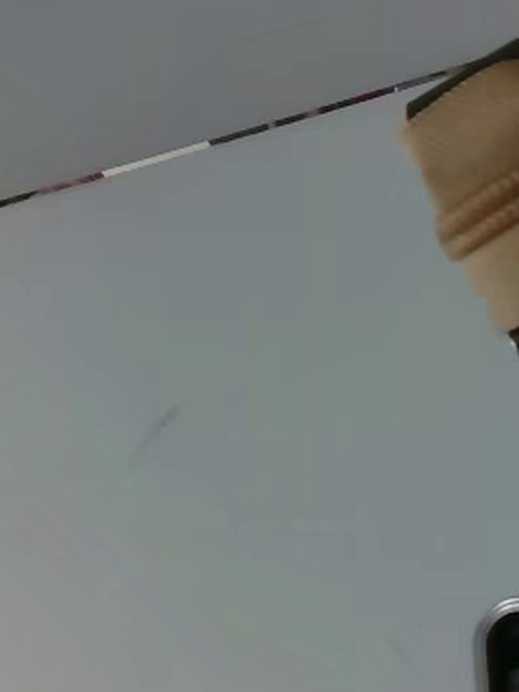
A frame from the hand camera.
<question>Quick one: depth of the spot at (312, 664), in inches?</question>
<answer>29.0 inches, roughly.</answer>
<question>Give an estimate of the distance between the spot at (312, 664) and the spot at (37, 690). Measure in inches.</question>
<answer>Close to 6.7 inches.</answer>
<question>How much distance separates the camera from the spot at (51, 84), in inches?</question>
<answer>About 30.6 inches.</answer>
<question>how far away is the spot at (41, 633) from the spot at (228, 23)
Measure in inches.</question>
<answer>Estimated: 15.5 inches.</answer>
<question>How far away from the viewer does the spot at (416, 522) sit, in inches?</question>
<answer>The spot at (416, 522) sits about 29.6 inches away.</answer>
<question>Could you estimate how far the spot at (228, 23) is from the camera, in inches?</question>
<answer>Looks like 30.1 inches.</answer>
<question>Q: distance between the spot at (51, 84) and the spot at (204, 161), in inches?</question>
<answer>It's about 4.8 inches.</answer>
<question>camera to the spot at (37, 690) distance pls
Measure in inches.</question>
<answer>The camera is 29.9 inches from the spot at (37, 690).</answer>
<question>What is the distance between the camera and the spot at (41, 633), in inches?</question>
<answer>Roughly 30.4 inches from the viewpoint.</answer>
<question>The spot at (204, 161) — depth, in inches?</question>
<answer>33.5 inches or so.</answer>
